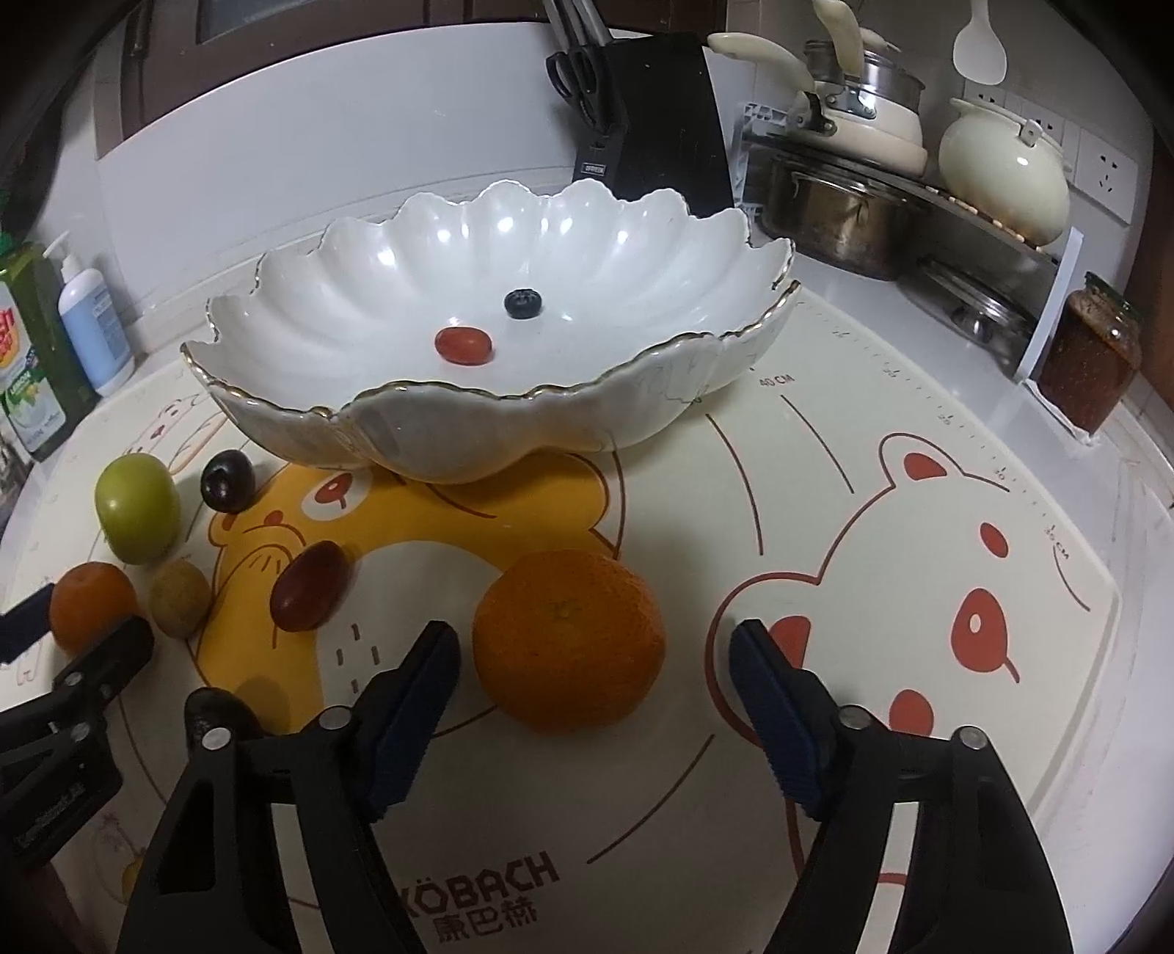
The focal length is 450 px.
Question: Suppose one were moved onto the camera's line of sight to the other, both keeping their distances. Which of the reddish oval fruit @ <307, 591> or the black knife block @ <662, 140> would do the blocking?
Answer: the reddish oval fruit

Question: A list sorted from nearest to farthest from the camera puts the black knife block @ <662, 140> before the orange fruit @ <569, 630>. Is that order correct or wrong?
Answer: wrong

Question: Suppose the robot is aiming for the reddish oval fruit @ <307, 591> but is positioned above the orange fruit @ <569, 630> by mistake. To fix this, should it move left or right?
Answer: left

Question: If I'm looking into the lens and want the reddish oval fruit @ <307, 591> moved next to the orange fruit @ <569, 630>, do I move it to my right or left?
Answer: left

